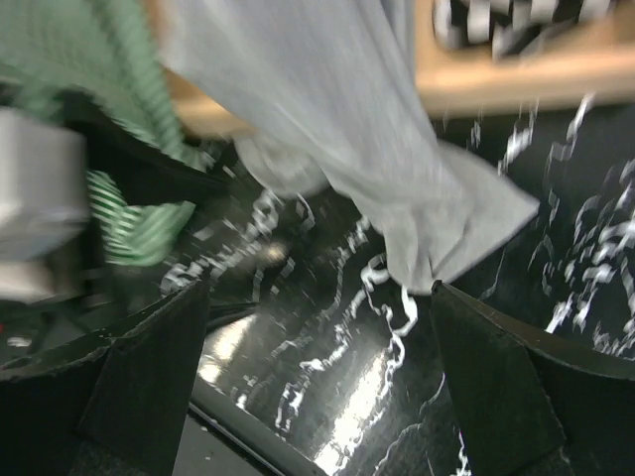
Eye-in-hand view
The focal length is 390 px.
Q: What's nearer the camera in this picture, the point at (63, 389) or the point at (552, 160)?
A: the point at (63, 389)
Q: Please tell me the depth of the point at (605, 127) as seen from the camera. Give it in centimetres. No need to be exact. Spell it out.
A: thirty-five centimetres
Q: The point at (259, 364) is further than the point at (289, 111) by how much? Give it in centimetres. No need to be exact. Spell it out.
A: thirteen centimetres
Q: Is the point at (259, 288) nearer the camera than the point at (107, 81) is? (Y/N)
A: N
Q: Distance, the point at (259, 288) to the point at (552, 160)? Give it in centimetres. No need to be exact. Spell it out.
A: thirty-one centimetres
